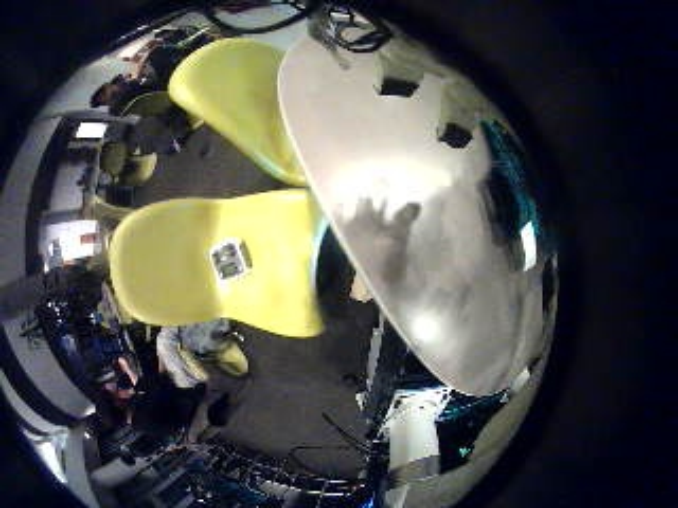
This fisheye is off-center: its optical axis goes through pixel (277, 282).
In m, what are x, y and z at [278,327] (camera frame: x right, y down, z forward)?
(0.009, 0.167, 0.569)

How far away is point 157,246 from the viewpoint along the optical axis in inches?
17.89

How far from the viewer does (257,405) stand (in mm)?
1345

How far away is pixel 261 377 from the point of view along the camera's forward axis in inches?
52.47

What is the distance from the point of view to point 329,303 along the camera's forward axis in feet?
3.180

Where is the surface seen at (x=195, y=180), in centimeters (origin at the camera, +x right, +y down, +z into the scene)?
(-76.4, -96.4, 125.2)

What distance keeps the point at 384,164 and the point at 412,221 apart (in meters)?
0.064

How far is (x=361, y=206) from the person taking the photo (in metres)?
0.135

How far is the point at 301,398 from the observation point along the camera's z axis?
1192 mm

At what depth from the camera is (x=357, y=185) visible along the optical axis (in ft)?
0.431

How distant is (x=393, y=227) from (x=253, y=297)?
53.2 centimetres

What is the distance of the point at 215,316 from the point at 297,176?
605mm

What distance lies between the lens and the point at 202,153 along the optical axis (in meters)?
1.170

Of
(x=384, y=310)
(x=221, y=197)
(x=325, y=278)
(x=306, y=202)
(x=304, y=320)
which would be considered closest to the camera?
(x=384, y=310)

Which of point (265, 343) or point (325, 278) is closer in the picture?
point (325, 278)

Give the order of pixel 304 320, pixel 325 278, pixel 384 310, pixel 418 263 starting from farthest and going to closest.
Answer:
pixel 325 278 → pixel 304 320 → pixel 384 310 → pixel 418 263

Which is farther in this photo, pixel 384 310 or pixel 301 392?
pixel 301 392

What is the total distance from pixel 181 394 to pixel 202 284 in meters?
0.794

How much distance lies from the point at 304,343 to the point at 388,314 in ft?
3.467

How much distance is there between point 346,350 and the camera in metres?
0.979

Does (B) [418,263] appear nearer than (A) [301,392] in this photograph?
Yes

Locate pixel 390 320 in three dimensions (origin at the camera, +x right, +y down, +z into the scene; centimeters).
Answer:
(12.2, 4.2, 14.3)

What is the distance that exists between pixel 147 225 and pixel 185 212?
138 mm
